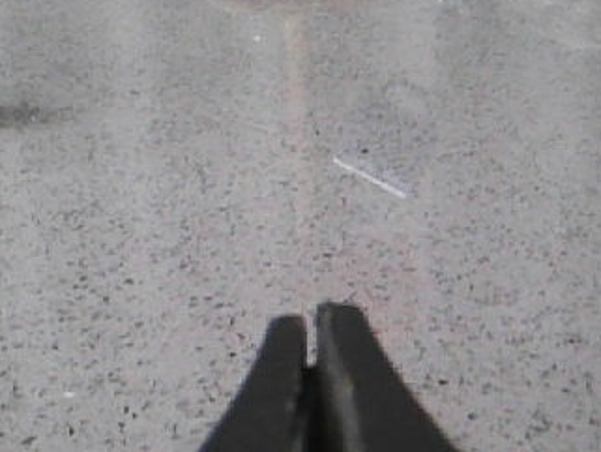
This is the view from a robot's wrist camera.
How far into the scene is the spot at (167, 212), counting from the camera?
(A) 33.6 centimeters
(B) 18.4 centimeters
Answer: A
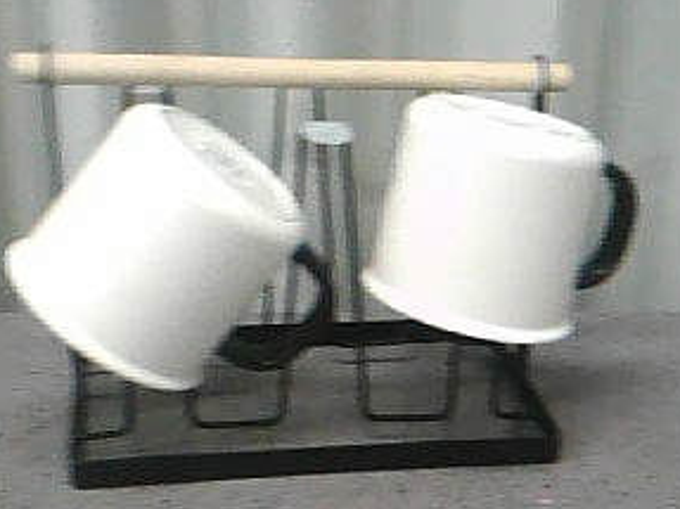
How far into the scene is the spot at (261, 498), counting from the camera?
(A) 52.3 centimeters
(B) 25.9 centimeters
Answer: A
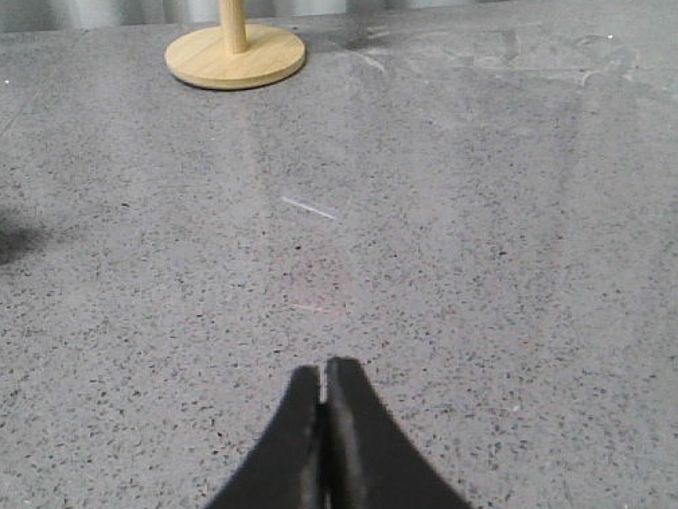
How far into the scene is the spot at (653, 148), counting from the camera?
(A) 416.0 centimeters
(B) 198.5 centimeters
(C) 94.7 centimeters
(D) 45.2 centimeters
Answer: D
